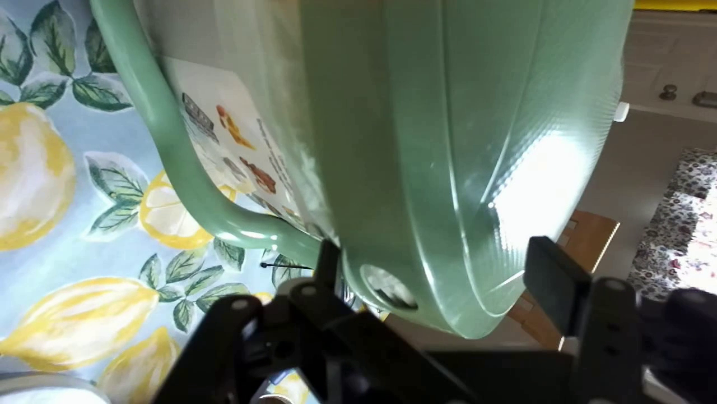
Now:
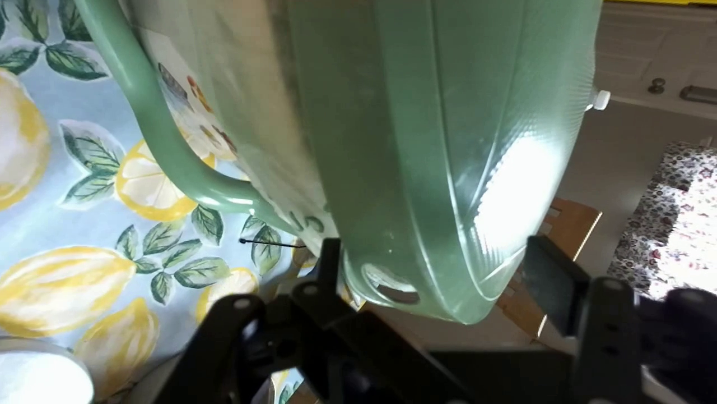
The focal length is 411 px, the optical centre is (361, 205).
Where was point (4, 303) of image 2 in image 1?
[29, 338]
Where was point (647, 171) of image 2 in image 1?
[662, 180]
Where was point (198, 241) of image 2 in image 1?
[220, 267]
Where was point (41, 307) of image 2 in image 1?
[65, 340]
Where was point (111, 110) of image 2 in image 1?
[136, 140]
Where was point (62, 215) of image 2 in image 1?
[87, 248]
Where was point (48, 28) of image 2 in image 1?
[75, 61]
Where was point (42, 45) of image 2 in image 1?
[69, 78]
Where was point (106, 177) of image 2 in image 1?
[130, 207]
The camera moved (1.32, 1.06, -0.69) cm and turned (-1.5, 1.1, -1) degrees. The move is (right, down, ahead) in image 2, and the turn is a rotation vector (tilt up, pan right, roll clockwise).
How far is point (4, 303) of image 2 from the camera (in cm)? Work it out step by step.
In image 1: (29, 338)
Lens distortion: small
Corrected for the turn = (29, 338) rotated by (1.5, -1.1, 1) degrees = (16, 322)
Shift in y = 322 - 303 = 19 px
Pixels from centre = 322 - 205 = 117 px
Depth = (focal length · move down - pixels from centre · move ahead) / shift = (411 · 1.06 - 117 · (-0.69)) / 19 = (435.66 - (-80.73)) / 19 = 516.39 / 19 = 27.2 cm
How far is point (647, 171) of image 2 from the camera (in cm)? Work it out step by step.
In image 1: (662, 180)
Lens distortion: small
Corrected for the turn = (662, 180) rotated by (1.5, -1.1, 1) degrees = (651, 175)
Shift in x = 651 - 647 = 4 px, too small to triangulate
Depth by eye ≈ 179.7 cm
